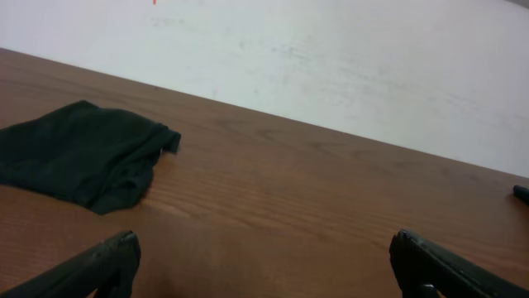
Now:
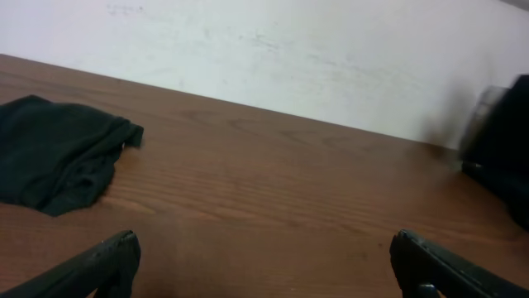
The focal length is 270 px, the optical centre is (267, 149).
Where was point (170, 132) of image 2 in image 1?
[204, 140]
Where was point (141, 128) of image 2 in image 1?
[179, 135]
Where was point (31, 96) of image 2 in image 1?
[83, 101]
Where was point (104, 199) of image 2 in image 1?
[144, 202]
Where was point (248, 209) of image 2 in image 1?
[278, 219]
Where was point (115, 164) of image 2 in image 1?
[153, 168]
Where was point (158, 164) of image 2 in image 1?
[193, 170]
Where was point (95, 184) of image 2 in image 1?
[138, 186]
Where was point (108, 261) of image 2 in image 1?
on the gripper
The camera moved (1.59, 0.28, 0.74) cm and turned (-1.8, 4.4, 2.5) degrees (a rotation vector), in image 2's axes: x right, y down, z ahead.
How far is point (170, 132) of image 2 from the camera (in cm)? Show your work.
Same point in image 1: (204, 140)
Lens distortion: small
With the camera's turn undone = (204, 140) rotated by (1.8, -4.4, -2.5) degrees = (181, 134)
Disparity in x = 181 - 170 = 11 px
Pixels from centre = 181 - 267 = -86 px
Depth = (focal length · move right - pixels from centre · move ahead) / disparity = (270 · 1.59 - (-86) · 0.74) / 11 = (429.3 - (-63.64)) / 11 = 492.94 / 11 = 44.8 cm
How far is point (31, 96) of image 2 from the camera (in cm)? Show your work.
Same point in image 1: (83, 101)
Lens distortion: small
With the camera's turn undone = (83, 101) rotated by (1.8, -4.4, -2.5) degrees = (47, 98)
Disparity in x = 47 - 31 = 16 px
Pixels from centre = 47 - 267 = -220 px
Depth = (focal length · move right - pixels from centre · move ahead) / disparity = (270 · 1.59 - (-220) · 0.74) / 16 = (429.3 - (-162.8)) / 16 = 592.1 / 16 = 37.0 cm
